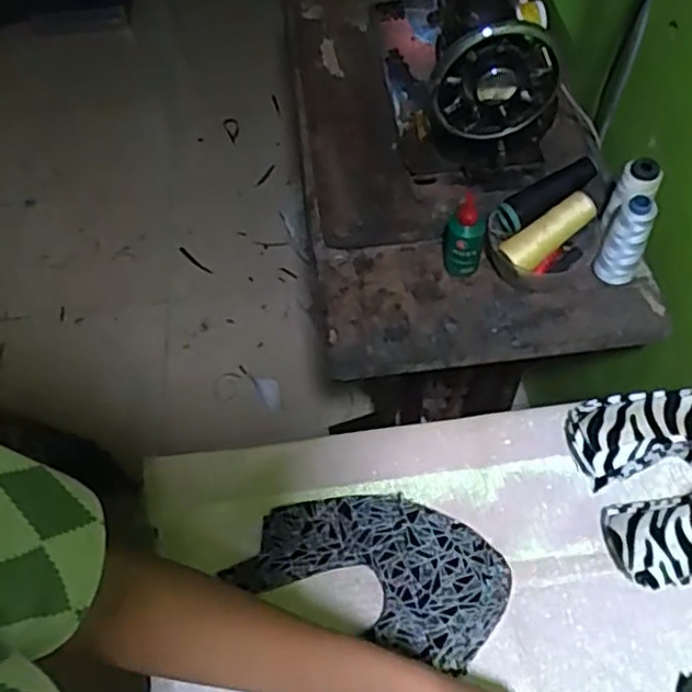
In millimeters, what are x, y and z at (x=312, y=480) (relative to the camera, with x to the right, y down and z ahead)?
(-34, 134, 707)

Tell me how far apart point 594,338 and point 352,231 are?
0.310 meters

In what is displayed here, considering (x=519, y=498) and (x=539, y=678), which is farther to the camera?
(x=519, y=498)

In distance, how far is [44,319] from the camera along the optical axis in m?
1.900

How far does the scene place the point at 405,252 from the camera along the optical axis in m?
0.874

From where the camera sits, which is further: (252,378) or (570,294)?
(252,378)

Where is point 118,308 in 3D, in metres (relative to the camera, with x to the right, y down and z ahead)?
(-0.603, -0.099, 1.893)

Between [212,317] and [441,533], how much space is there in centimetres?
127.3

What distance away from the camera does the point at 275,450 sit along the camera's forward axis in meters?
0.730

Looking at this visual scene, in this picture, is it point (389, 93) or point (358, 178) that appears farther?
point (389, 93)

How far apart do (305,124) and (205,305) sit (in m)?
0.903

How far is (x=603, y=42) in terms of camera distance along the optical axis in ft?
3.607

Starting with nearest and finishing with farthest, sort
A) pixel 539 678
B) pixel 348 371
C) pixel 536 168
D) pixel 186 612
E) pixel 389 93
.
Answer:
pixel 186 612 → pixel 539 678 → pixel 348 371 → pixel 536 168 → pixel 389 93

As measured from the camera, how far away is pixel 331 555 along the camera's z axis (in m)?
0.653

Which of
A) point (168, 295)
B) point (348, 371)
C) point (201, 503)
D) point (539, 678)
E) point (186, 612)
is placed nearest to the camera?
point (186, 612)

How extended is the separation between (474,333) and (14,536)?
58.5 cm

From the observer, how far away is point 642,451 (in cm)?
65.7

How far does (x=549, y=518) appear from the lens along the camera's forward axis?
0.685m

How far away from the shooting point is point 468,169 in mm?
917

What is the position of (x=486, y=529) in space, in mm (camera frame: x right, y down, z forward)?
(136, 177, 687)

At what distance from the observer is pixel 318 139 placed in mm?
976

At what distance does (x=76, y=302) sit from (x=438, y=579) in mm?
1556

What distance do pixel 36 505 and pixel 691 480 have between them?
1.956 feet
